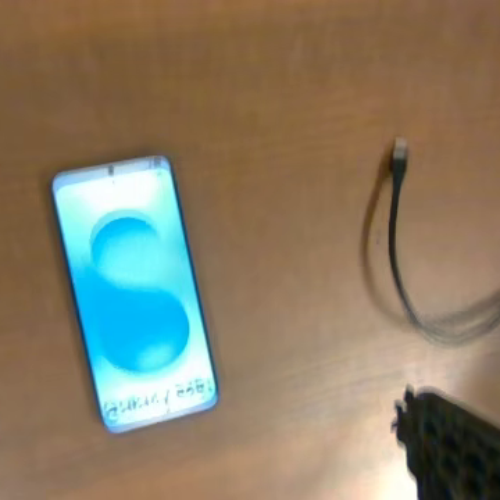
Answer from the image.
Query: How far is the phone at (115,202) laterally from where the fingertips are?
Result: 54 mm to the left
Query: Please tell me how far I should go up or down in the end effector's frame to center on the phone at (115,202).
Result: 26 mm down
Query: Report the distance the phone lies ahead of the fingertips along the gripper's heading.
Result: 199 mm
